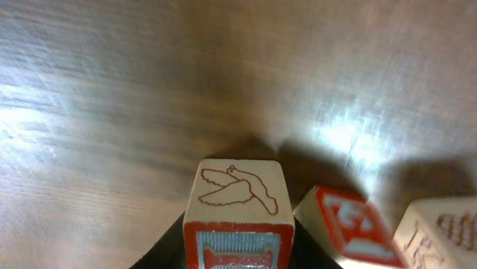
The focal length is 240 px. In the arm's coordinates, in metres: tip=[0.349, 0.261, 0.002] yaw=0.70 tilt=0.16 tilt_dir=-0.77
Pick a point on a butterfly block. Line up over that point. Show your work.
Butterfly block: pixel (239, 220)
Where the gripper would land: (235, 200)
Offset right in the picture: about 0.001 m
Offset up in the picture: about 0.024 m (measured parallel to the ground, though from here the point appears below the landing spot)
Picture right, in the arm's axes = (cos(yaw), sin(yaw)) = (cos(0.70), sin(0.70)) = (0.765, 0.644)
Picture up, in the arm's axes = (-sin(yaw), cos(yaw)) = (-0.644, 0.765)
Move = offset right * picture right + offset up * picture up = 0.001 * (0.765, 0.644) + 0.024 * (-0.644, 0.765) = (-0.015, 0.019) m
New position = tip + move = (0.349, 0.261) + (-0.015, 0.019) = (0.334, 0.280) m
Length of the move = sqrt((-0.015)^2 + 0.019^2) = 0.024 m
Lined up before the move (within 0.02 m)? 0.024 >= 0.02, so no
